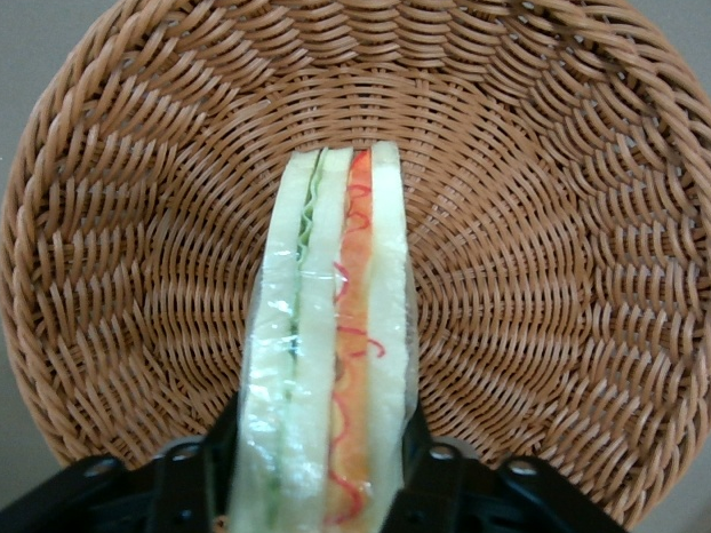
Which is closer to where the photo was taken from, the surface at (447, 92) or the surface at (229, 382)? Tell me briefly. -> The surface at (447, 92) is closest.
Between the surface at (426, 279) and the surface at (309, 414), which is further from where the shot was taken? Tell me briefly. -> Farther: the surface at (426, 279)
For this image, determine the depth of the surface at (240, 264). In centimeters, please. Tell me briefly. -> About 21.5 cm.
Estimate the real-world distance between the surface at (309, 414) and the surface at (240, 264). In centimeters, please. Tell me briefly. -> Best guess: 10.8 cm.
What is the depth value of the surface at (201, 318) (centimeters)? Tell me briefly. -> It's roughly 21.8 cm from the lens.
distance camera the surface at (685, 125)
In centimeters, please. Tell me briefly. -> It's roughly 15.0 cm from the lens.
